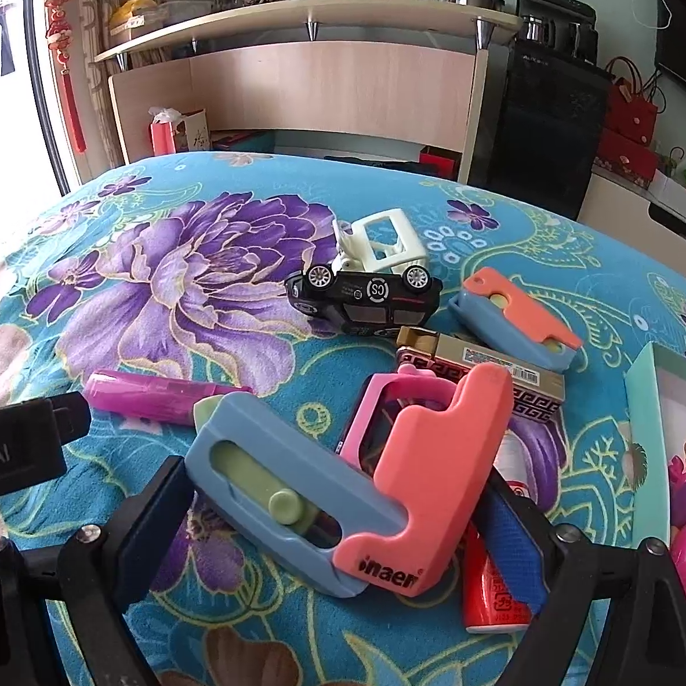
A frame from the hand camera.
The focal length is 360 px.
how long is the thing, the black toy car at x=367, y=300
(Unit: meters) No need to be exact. Approximately 0.07 meters.
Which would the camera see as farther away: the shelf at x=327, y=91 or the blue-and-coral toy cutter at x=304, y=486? The shelf.
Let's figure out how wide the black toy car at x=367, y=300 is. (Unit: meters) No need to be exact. Approximately 0.03 meters.
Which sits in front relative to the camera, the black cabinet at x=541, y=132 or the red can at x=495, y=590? The red can.
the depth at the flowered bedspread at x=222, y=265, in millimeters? Approximately 215 millimeters.
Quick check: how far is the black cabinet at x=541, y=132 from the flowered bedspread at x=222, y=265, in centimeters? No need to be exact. Approximately 114 centimeters.
